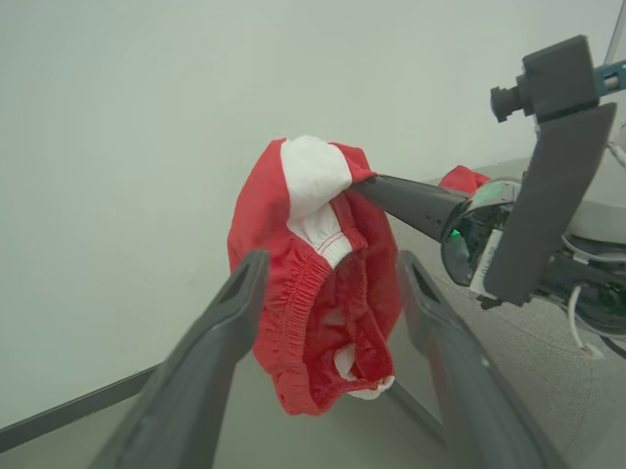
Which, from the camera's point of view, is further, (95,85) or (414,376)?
(414,376)

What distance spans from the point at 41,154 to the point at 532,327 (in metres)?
0.680

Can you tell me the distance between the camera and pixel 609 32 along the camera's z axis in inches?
47.53

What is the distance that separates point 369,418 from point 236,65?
67.8cm

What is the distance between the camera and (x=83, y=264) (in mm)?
509

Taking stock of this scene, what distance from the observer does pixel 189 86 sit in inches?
19.68

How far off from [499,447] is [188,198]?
57.4 centimetres

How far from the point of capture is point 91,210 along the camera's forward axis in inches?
19.26

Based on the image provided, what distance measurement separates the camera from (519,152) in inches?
46.34

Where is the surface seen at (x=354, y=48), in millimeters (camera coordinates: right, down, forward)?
(82, -363, 630)

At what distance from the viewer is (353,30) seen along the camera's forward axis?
0.613 meters

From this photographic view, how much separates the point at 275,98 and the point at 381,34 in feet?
0.884

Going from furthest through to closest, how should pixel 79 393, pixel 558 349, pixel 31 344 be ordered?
pixel 79 393
pixel 31 344
pixel 558 349

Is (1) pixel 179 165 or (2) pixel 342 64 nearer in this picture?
(1) pixel 179 165

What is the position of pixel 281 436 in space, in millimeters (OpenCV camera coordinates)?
(-57, 373, 572)

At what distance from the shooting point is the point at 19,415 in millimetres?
530

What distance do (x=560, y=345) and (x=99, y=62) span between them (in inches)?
27.21

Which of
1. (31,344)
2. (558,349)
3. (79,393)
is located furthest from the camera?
(79,393)

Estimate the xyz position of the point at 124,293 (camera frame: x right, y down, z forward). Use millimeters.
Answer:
(-325, 102, 561)

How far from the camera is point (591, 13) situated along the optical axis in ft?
3.575

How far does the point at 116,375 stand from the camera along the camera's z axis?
1.994ft

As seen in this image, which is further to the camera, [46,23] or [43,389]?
[43,389]

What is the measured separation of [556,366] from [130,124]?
654 mm
